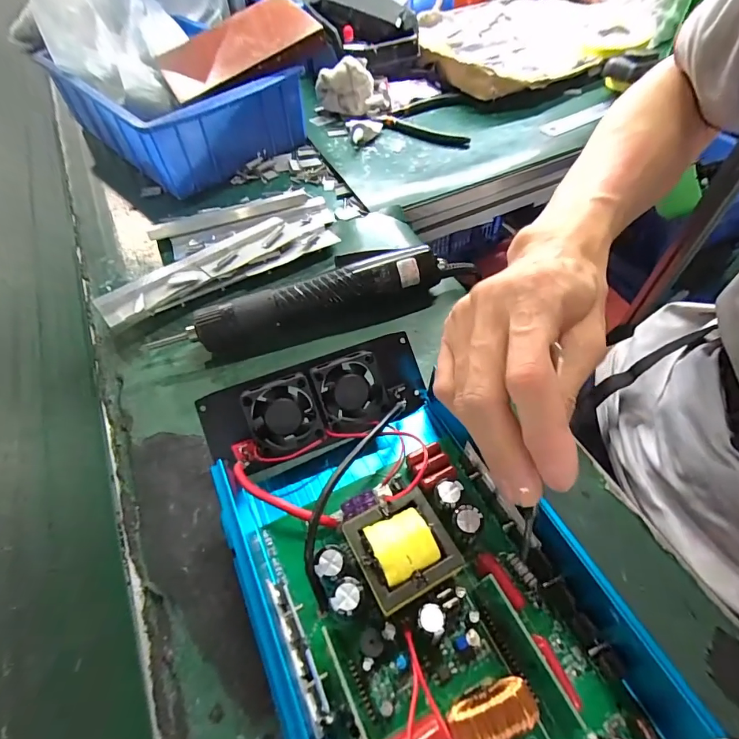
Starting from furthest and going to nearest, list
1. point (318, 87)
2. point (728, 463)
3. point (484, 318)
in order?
1. point (318, 87)
2. point (728, 463)
3. point (484, 318)

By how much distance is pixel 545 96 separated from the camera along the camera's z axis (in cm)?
54.9

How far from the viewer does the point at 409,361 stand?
282 millimetres

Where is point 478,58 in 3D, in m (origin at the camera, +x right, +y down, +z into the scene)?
(0.156, -0.445, 0.603)

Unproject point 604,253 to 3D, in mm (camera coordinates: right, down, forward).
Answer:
(130, -64, 233)

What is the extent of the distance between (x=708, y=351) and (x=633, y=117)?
0.209 metres

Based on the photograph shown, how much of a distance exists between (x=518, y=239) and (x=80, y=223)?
0.432 meters

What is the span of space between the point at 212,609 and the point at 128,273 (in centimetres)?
30.6

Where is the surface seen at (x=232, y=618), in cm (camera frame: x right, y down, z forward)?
(-7.4, 13.5, 22.8)

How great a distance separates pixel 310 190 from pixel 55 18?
0.318 metres

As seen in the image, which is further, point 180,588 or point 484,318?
point 180,588

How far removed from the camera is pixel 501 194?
0.484 m

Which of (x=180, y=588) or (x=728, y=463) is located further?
(x=728, y=463)

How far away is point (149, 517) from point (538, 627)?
0.743 feet

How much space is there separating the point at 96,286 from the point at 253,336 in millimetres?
173

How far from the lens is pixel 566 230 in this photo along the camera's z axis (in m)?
0.240

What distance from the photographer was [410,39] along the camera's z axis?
1.803 feet

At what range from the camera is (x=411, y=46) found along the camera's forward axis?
1.830 ft

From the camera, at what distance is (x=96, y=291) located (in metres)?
0.375

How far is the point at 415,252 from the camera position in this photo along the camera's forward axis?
342 mm

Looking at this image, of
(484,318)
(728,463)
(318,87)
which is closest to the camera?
(484,318)

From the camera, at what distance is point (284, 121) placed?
1.598 ft

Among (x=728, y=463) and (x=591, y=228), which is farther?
(x=728, y=463)
